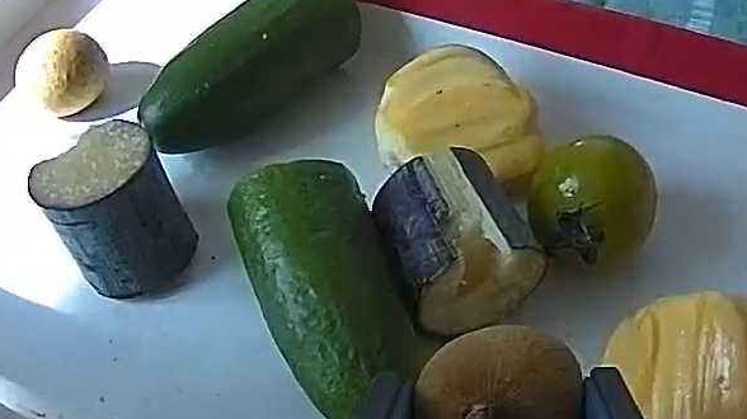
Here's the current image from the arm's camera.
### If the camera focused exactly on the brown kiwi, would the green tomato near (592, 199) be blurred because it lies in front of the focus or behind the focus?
Behind the focus.

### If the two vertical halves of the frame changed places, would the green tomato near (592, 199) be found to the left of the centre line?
Yes.

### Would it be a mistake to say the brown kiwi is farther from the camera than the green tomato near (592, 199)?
Yes.

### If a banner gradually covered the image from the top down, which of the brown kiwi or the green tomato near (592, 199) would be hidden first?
The green tomato.

